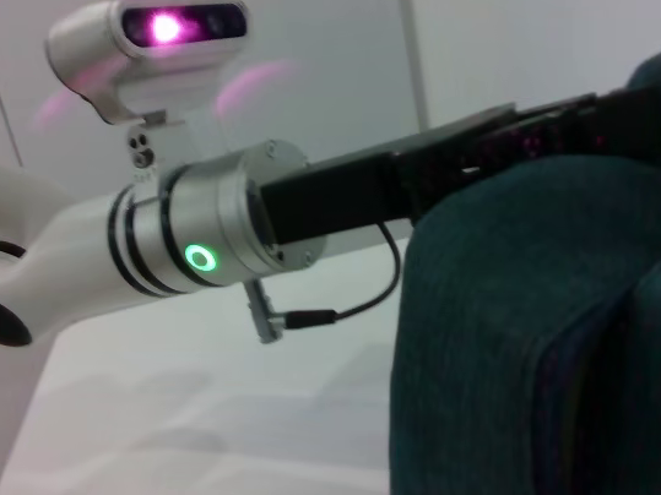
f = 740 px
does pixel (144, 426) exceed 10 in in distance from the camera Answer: yes
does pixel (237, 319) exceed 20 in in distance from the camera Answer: yes
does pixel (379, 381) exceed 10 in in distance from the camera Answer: yes
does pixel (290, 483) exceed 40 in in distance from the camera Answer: no
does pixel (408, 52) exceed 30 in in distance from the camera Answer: yes
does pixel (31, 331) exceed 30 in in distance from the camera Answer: no
